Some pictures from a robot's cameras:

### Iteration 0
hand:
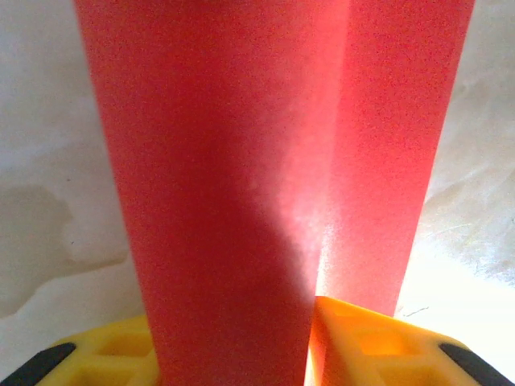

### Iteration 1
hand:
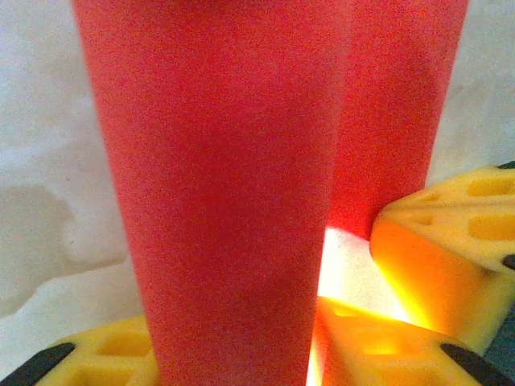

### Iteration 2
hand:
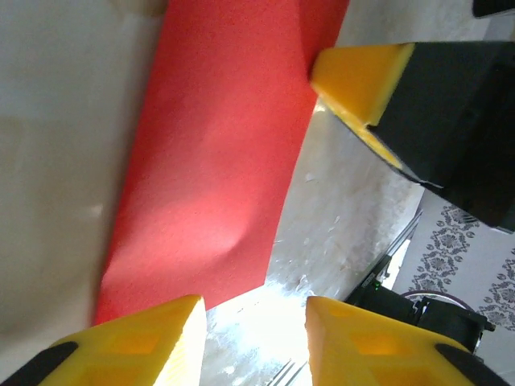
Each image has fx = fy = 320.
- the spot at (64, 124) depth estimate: 73 mm.
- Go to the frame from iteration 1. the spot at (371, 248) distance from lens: 94 mm.
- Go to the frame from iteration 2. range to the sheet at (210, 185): 120 mm.
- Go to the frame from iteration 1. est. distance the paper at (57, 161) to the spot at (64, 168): 2 mm.
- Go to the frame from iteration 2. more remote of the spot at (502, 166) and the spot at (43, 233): The spot at (502, 166).
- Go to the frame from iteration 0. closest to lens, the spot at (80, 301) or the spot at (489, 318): The spot at (80, 301).
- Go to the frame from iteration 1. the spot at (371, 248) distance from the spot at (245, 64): 70 mm.
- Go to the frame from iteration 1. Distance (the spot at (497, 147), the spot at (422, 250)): 50 mm.
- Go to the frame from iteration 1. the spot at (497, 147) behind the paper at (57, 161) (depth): 34 mm.
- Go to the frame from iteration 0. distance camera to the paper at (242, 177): 52 mm.
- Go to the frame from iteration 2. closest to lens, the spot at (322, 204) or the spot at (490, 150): The spot at (490, 150).
